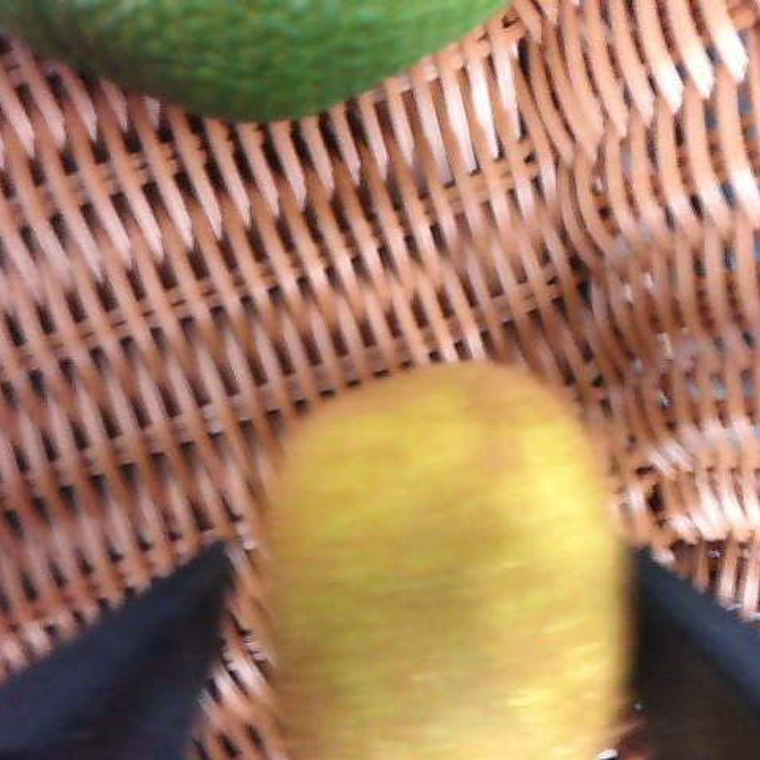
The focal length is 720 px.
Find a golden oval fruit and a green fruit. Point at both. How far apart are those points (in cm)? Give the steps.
Golden oval fruit: at (447, 556), depth ≈ 9.1 cm
Green fruit: at (241, 46), depth ≈ 9.0 cm
Offset in the image plane ≈ 6.9 cm
Depth offset = 9.1 - 9.0 = 0.1 cm
Total distance = sqrt(offset in the image plane^2 + depth offset^2) = sqrt(6.9^2 + 0.1^2) = 6.9 cm
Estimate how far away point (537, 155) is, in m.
0.13
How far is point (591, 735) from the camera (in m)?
0.09
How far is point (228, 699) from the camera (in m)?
0.14
